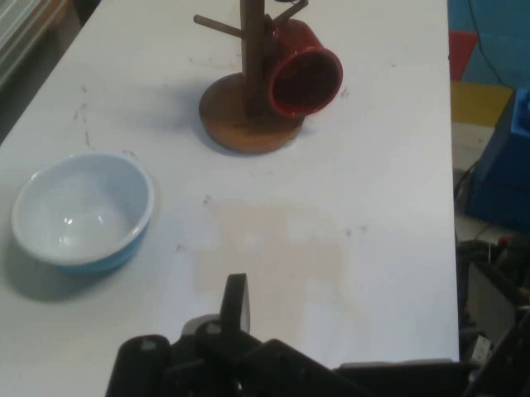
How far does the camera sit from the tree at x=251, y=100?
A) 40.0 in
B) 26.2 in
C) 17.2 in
B) 26.2 in
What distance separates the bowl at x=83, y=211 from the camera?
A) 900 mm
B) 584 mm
B) 584 mm
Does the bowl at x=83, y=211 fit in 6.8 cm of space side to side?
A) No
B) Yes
A) No
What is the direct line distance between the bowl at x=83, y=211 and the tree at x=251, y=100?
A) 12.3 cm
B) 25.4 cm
B) 25.4 cm
